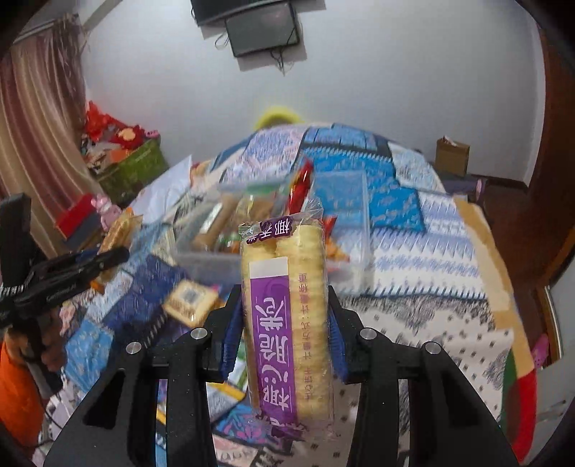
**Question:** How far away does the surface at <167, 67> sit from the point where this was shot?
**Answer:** Roughly 103.6 cm.

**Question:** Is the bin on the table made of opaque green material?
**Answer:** No, the bin is transparent.

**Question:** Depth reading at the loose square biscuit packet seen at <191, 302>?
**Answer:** Roughly 24.3 cm.

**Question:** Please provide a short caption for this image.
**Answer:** Robotic grippers handling packaged snacks at a table

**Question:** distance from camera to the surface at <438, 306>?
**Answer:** Roughly 19.3 cm.

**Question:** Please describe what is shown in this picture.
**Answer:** A black gripper holds a wrapped pack above a table with a patterned cloth, on which a clear bin of packaged items stands, while another black gripper is visible at the left.

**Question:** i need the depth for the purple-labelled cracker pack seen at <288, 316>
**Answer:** Roughly 8.9 cm.

